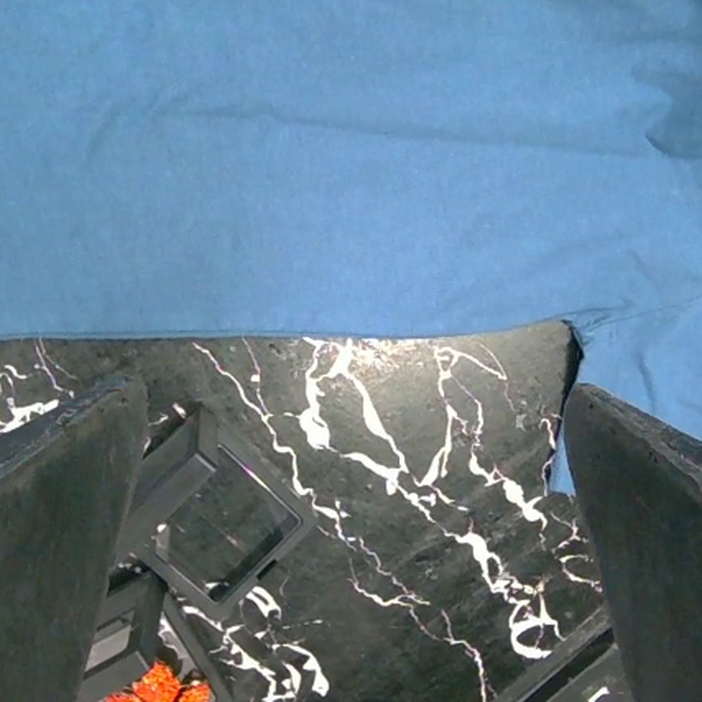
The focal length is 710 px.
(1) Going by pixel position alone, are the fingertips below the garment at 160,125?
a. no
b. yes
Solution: b
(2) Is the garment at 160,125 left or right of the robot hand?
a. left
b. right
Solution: a
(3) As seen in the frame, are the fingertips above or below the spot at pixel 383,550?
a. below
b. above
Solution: b
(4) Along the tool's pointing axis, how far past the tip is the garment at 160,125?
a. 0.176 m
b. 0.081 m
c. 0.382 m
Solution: a
